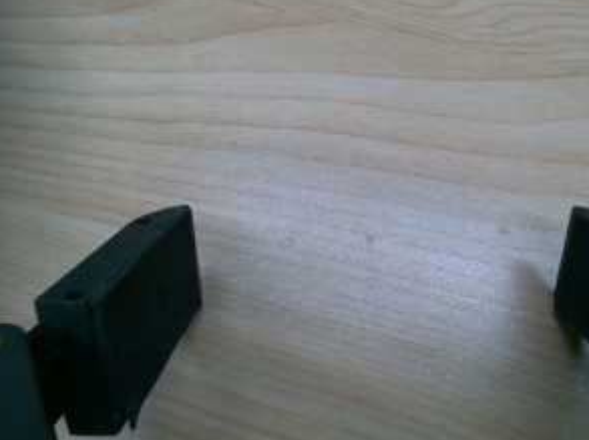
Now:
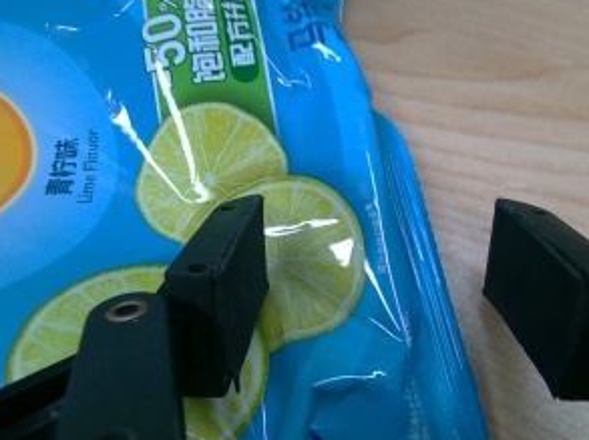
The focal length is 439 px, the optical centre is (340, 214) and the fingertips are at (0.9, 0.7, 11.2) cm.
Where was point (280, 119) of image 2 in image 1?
out of view
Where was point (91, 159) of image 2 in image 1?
out of view
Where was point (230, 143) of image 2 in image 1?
out of view
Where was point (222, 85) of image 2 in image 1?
out of view
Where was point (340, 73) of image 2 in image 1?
out of view
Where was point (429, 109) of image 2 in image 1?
[24, 49]
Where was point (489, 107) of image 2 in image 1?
[86, 41]
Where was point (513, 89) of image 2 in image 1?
[114, 20]
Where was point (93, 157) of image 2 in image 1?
out of view
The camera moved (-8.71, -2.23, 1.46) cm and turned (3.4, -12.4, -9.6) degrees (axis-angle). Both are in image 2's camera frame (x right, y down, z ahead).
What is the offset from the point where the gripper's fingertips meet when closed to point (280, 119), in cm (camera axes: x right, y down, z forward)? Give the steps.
Same point in image 1: out of view, so can't triangulate
Depth by eye ≈ 11.0 cm
Right of the camera = (x − centre x) × depth / focal length = (280 − 340) × 11.0 / 439 = -1.5 cm
Down from the camera = (y − centre y) × depth / focal length = (119 − 214) × 11.0 / 439 = -2.4 cm
Offset = (right, down, depth) − fingertips = (-1.5, -2.4, 11.0) − (0.9, 0.7, 11.2) = (-2.4, -3.1, -0.2) cm
If I closed now, would that point be between the fingertips? no
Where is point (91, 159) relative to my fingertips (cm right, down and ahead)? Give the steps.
Same point in image 1: out of view, so can't triangulate
Depth by eye ≈ 11.1 cm
Right of the camera = (x − centre x) × depth / focal length = (91 − 340) × 11.1 / 439 = -6.3 cm
Down from the camera = (y − centre y) × depth / focal length = (159 − 214) × 11.1 / 439 = -1.4 cm
Offset = (right, down, depth) − fingertips = (-6.3, -1.4, 11.1) − (0.9, 0.7, 11.2) = (-7.2, -2.1, -0.1) cm
If I closed now, would that point be between the fingertips? no
